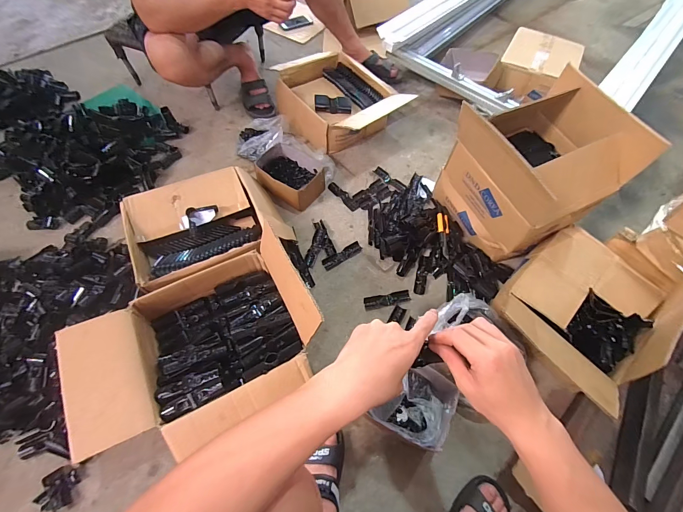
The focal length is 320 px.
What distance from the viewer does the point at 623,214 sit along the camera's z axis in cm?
105.4

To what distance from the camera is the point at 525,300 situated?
76.5 centimetres

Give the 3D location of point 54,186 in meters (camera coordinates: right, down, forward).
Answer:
(-0.858, -0.209, 0.969)

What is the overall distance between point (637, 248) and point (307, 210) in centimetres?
89.3

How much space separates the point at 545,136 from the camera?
2.900 ft

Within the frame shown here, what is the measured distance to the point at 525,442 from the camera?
0.336m

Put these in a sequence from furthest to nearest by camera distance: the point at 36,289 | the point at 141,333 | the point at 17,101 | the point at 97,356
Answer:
the point at 17,101 > the point at 36,289 > the point at 141,333 > the point at 97,356

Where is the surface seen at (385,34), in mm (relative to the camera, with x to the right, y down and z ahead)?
(163, -824, 1204)

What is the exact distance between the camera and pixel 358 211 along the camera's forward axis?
40.94 inches

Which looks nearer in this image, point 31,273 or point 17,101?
point 31,273

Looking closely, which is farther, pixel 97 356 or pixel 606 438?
pixel 606 438

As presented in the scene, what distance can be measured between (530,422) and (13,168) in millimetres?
1453

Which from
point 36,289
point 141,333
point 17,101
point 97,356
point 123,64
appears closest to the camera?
point 97,356

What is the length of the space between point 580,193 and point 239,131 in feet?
3.544

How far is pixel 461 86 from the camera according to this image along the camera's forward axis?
3.809 feet

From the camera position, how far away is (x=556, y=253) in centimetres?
84.2

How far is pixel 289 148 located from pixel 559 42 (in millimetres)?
1189

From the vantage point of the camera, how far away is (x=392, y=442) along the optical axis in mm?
731

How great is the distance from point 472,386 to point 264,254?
21.66 inches

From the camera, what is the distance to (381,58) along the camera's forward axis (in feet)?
4.468

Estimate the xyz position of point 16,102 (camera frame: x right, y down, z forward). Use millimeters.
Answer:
(-1139, -536, 1134)

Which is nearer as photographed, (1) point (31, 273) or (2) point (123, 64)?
(1) point (31, 273)

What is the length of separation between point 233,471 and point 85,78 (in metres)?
1.623
